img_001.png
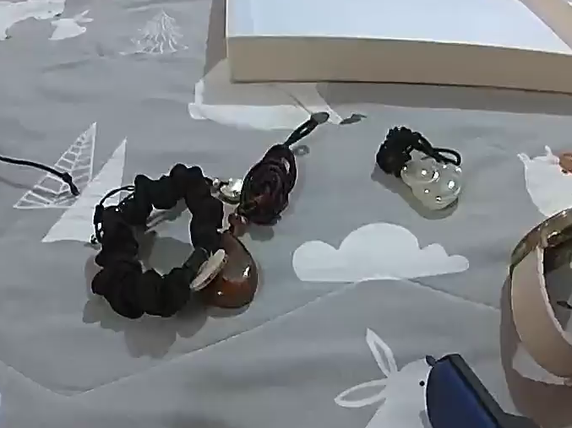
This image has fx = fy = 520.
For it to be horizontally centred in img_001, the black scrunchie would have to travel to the right.
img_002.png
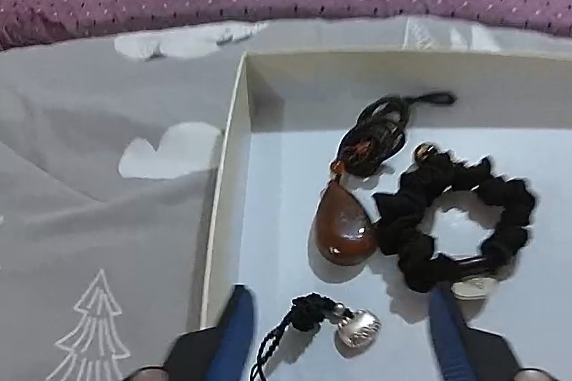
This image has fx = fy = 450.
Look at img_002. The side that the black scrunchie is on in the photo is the right.
